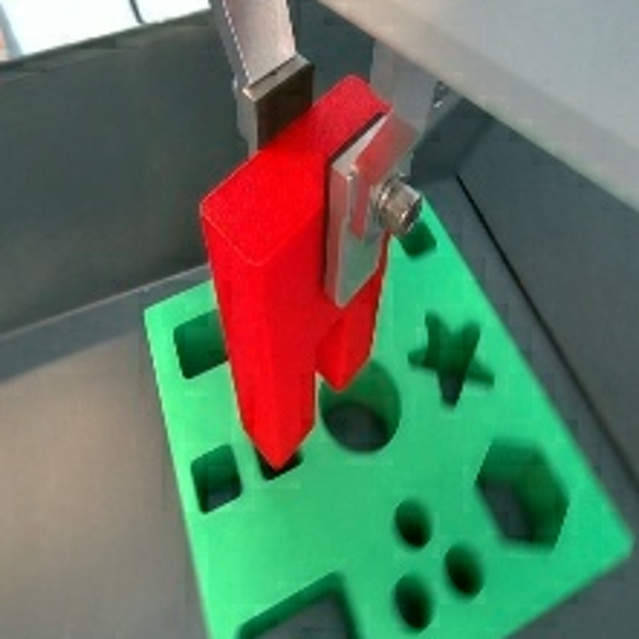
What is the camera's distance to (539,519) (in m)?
0.297

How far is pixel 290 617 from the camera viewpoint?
276mm

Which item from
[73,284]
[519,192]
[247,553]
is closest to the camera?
[247,553]

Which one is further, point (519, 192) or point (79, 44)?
point (519, 192)

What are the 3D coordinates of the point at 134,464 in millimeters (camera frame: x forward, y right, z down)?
(317, -134, 78)

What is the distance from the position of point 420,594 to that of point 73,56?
0.331 m

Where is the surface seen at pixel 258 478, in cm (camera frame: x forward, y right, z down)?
(26.7, -3.6, 7.1)

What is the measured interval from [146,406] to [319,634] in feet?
0.573

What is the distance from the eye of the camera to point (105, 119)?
313mm

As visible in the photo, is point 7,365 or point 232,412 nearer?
point 232,412

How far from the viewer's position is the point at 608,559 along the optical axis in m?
0.255

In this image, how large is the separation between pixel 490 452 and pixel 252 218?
0.739ft

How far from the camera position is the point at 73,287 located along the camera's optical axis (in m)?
0.362

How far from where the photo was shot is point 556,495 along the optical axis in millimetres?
278

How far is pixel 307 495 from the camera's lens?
0.264 meters

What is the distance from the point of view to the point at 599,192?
0.355 metres

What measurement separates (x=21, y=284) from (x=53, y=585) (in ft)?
0.580

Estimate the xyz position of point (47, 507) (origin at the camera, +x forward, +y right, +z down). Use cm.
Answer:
(30.1, -19.0, 9.9)

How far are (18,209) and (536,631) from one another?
0.412 meters

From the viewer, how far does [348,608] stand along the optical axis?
25.4cm

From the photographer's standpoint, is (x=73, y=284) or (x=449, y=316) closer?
(x=449, y=316)

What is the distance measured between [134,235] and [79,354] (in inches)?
3.34

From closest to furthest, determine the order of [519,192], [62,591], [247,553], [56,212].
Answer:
[247,553] → [62,591] → [56,212] → [519,192]
